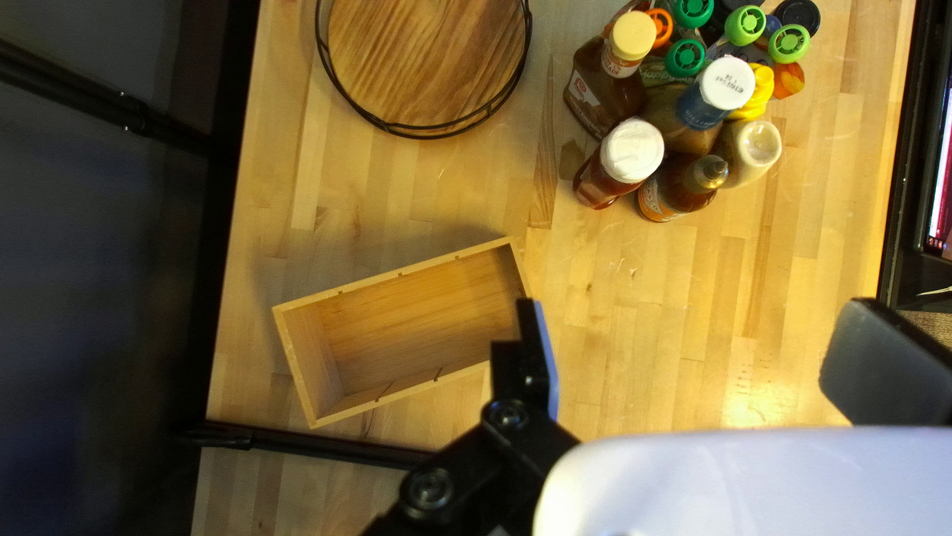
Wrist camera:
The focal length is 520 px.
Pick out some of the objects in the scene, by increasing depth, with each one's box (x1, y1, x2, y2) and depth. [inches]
- bottle with white cap: [676, 56, 756, 131]; 15.9 in
- sauce bottle: [641, 56, 756, 156]; 17.4 in
- bottle with green cap: [664, 39, 705, 78]; 18.0 in
- sauce bottle: [639, 39, 705, 90]; 18.0 in
- bottle with green cap: [768, 24, 810, 64]; 18.3 in
- sauce bottle: [573, 118, 664, 209]; 18.3 in
- sauce bottle: [713, 120, 782, 188]; 18.8 in
- yellow mustard bottle: [726, 63, 774, 121]; 19.0 in
- brown bottle: [638, 154, 728, 222]; 19.0 in
- sauce bottle: [563, 11, 656, 139]; 19.7 in
- round wooden tray: [316, 0, 531, 139]; 23.5 in
- wooden box: [273, 238, 528, 428]; 24.2 in

